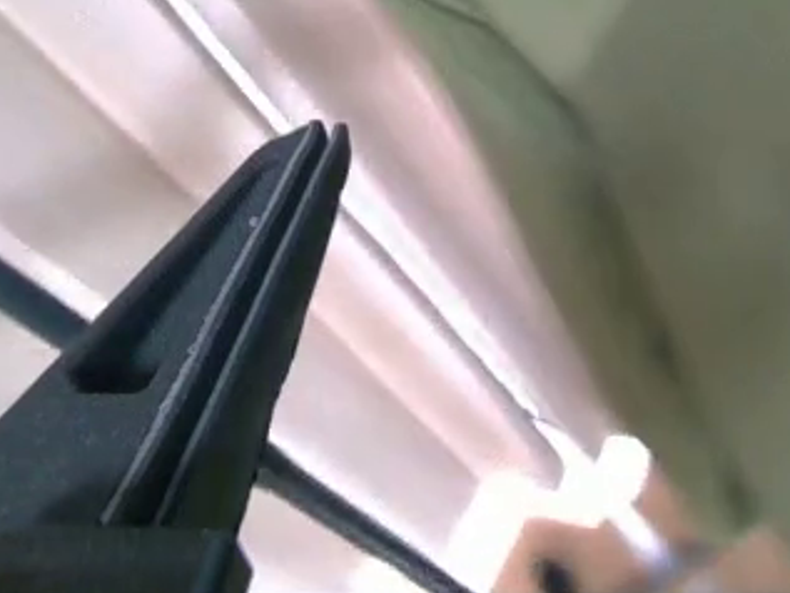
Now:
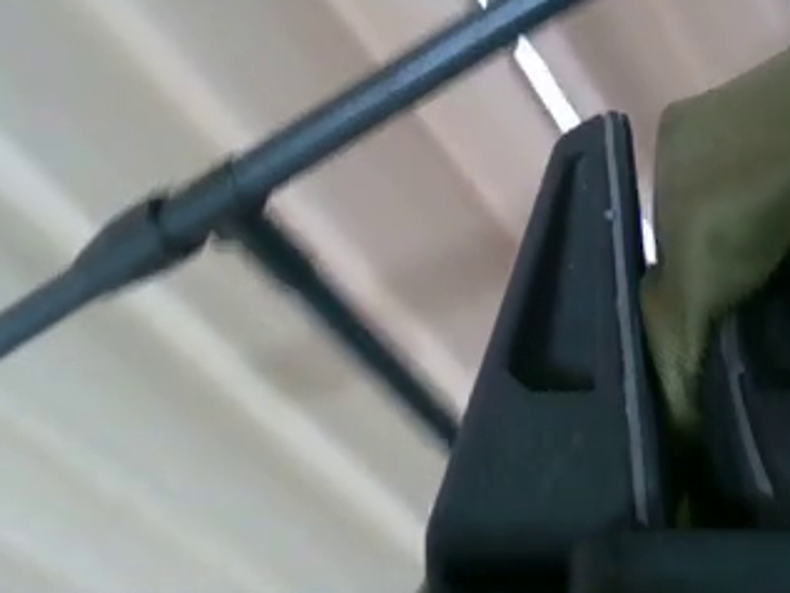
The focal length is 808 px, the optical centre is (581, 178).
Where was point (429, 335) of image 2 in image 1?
[58, 269]
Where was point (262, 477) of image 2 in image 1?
out of view
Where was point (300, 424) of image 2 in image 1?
out of view
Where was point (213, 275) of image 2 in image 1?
out of view
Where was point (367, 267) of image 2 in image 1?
out of view
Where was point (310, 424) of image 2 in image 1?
out of view
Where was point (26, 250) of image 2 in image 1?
out of view
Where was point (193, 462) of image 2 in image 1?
out of view
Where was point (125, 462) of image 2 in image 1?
out of view
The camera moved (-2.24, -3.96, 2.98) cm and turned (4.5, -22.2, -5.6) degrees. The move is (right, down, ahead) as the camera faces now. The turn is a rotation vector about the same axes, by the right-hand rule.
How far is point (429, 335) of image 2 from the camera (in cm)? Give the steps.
Match in image 1: (58, 269)
Lens distortion: too large to triangulate
Estimated depth: about 72.3 cm
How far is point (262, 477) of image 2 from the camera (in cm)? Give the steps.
Match in image 1: out of view, so can't triangulate
Estimated depth: about 80.3 cm
